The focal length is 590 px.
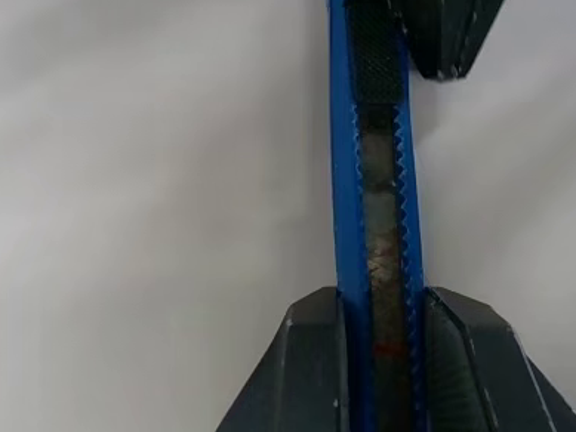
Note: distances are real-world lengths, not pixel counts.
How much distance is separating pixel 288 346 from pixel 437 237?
46 mm

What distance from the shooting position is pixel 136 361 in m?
0.104

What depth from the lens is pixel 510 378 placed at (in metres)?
0.065

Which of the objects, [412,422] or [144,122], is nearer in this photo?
[412,422]

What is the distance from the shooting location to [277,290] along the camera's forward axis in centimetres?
10.3

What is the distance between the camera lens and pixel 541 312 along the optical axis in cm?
9.9

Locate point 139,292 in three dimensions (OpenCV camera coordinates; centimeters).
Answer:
(-2.7, 1.4, 10.9)

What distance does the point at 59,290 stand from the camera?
4.44 inches

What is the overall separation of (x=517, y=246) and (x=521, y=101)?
0.030 m

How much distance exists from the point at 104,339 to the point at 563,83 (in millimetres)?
101

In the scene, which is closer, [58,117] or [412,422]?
[412,422]

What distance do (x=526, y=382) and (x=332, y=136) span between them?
58 millimetres

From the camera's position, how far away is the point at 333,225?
4.08 inches

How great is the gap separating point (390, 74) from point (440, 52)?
11mm

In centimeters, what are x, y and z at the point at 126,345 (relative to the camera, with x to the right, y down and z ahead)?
(-2.9, 2.3, 10.6)

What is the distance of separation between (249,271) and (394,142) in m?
0.035

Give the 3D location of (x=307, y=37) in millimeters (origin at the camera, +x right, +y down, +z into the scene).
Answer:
(4, -36, 123)

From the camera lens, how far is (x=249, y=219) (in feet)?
0.361

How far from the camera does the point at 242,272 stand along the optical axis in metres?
0.106

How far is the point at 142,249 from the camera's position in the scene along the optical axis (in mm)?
113
